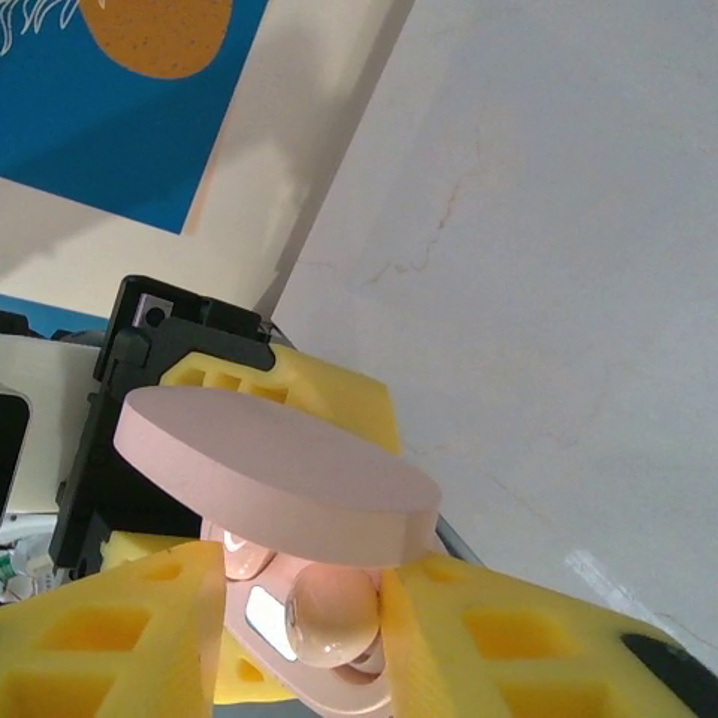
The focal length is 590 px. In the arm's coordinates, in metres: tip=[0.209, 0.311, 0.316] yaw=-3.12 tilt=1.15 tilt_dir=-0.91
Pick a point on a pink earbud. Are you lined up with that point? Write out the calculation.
Pink earbud: at (329, 620)
Spot straight below the gripper: (304, 569)
Gap right in the image ~ 0.005 m
Gap up in the image ~ -0.007 m
Image right, in the arm's axes = (cos(yaw), sin(yaw)) = (cos(-3.12), sin(-3.12)) = (-1.000, -0.022)
Image up, in the arm's axes = (-sin(yaw), cos(yaw)) = (0.022, -1.000)
Move = gap right * image right + gap up * image up = 0.005 * (-1.000, -0.022) + (-0.007) * (0.022, -1.000) = (-0.005, 0.007) m
Goal = tip + move = (0.209, 0.311) + (-0.005, 0.007) = (0.204, 0.318) m
Length of the move = sqrt((-0.005)**2 + 0.007**2) = 0.009 m
Lined up (within 0.02 m)? 0.009 < 0.02, so yes
